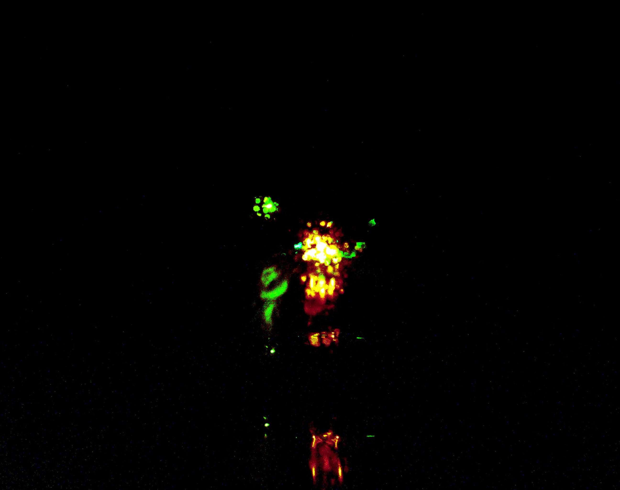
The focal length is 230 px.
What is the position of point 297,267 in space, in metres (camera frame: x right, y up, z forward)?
(-1.13, -1.56, 15.27)

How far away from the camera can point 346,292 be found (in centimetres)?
734

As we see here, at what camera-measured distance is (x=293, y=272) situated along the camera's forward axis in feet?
41.9

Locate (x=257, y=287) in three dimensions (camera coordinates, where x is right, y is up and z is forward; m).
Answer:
(-2.07, -1.58, 8.46)

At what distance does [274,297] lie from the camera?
22.0 feet

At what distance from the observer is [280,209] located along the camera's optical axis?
2940 cm

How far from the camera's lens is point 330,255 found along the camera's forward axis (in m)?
15.6

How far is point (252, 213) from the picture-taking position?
2446 cm

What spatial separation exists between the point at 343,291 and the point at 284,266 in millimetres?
9372

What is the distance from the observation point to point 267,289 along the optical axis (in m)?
7.82

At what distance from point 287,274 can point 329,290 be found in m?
4.46

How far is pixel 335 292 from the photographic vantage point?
7011 millimetres

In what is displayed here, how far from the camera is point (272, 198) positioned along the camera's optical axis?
83.6 ft

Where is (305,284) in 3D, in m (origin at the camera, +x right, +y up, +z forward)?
(-0.35, -1.52, 8.86)
